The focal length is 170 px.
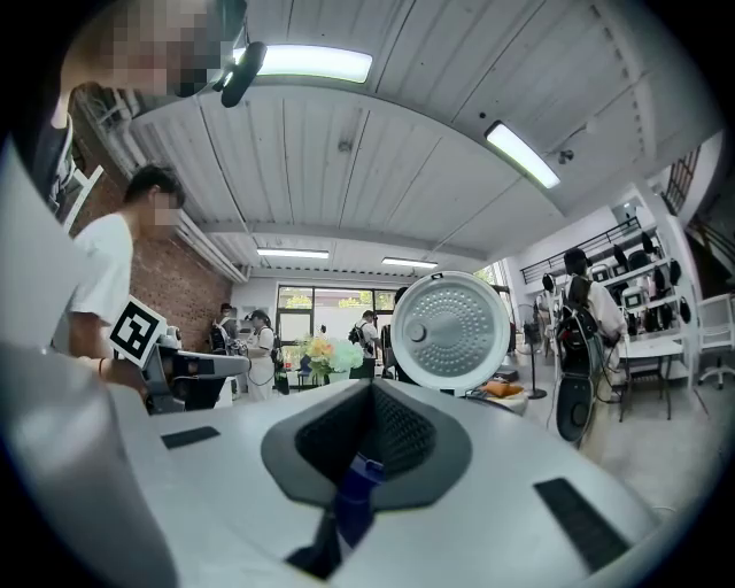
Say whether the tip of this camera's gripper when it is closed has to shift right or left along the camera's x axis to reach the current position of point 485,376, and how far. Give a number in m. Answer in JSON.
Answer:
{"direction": "right", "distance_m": 0.225}

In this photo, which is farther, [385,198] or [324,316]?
[324,316]

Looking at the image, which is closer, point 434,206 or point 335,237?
point 434,206

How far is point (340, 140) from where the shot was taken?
4.288 feet

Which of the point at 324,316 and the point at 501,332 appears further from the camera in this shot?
the point at 324,316

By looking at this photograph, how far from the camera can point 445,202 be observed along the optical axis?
7.062 feet

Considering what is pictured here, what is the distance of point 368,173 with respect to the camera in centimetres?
172.4

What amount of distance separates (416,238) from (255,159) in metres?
2.696

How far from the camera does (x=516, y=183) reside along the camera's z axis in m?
1.613

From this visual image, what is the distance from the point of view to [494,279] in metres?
5.211

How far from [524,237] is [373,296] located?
12.203 feet

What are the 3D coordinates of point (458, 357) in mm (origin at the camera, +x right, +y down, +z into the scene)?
(184, 134, 334)

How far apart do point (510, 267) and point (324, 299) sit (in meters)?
6.077

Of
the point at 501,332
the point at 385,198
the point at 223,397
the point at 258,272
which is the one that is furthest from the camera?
the point at 258,272

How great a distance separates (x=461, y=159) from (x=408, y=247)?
166.1cm

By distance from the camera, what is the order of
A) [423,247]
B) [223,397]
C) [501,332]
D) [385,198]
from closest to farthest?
[501,332] → [223,397] → [385,198] → [423,247]

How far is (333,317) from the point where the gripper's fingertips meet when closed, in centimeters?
429.6

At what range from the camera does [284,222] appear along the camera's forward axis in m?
2.390

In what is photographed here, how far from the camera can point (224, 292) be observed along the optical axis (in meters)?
3.171

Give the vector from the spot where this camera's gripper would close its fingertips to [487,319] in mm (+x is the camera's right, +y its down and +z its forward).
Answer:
(243, -1, 209)

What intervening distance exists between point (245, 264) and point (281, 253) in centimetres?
189.2

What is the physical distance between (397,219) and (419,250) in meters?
0.817

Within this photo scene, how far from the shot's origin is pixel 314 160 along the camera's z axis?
148.3 centimetres

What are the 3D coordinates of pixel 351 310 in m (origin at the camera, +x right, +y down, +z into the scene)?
(-0.522, 0.418, 4.430)

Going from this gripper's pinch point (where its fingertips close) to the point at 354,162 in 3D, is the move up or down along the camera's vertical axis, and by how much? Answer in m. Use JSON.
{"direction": "up", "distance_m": 1.450}

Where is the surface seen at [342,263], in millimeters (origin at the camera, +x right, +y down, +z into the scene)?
(-691, -728, 3994)

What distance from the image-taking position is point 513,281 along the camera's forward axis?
487.2 centimetres
